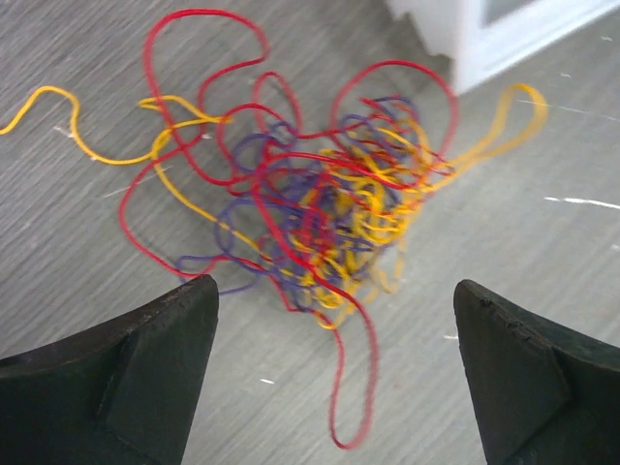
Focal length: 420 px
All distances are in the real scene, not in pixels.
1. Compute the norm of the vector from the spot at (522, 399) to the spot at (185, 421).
Somewhere around 9.0 cm.
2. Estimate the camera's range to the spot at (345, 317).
Somewhere near 24.0 cm.
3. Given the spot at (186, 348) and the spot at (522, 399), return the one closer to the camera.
the spot at (522, 399)
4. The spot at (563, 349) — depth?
7.8 cm, roughly.
